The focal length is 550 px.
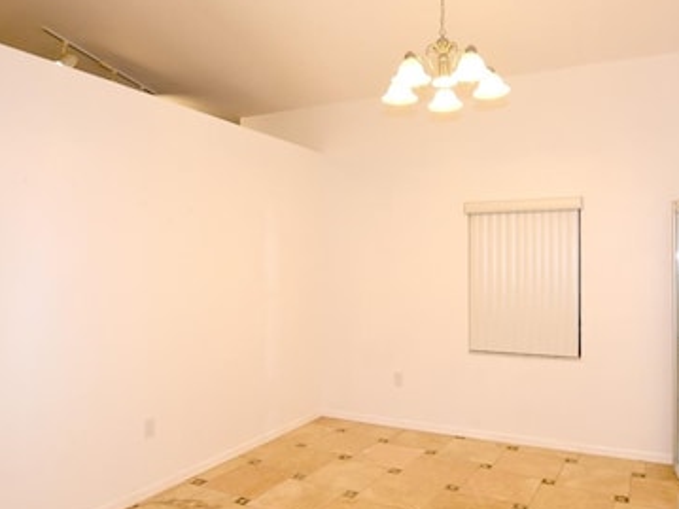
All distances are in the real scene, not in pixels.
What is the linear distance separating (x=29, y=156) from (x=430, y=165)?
3046mm

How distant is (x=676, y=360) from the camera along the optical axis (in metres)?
3.60

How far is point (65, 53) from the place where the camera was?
4.49m

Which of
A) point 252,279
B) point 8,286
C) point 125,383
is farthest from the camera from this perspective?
point 252,279

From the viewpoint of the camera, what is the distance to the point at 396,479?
3.77m

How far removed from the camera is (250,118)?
5.95 m

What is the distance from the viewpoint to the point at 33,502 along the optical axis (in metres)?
3.02

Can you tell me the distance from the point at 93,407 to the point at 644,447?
380 centimetres

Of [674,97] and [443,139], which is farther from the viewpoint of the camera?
[443,139]

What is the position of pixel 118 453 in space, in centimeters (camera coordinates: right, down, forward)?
(-134, 122, 348)

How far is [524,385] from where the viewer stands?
4381 millimetres

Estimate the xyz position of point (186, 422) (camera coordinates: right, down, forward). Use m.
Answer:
(-1.06, 1.19, 3.96)

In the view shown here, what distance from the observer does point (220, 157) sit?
168 inches

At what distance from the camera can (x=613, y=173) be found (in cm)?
403

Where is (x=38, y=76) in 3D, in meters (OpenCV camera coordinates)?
(-1.59, -0.95, 3.10)

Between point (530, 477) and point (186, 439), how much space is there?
243 cm

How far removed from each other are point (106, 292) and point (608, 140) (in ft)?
12.1

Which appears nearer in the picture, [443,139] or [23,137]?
[23,137]

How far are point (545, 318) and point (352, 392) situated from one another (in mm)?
1986

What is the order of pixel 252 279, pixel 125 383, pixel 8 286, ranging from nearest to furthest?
pixel 8 286 → pixel 125 383 → pixel 252 279

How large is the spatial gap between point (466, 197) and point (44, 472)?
11.6 ft

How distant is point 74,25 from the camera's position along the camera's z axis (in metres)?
4.27

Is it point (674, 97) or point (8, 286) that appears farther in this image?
point (674, 97)
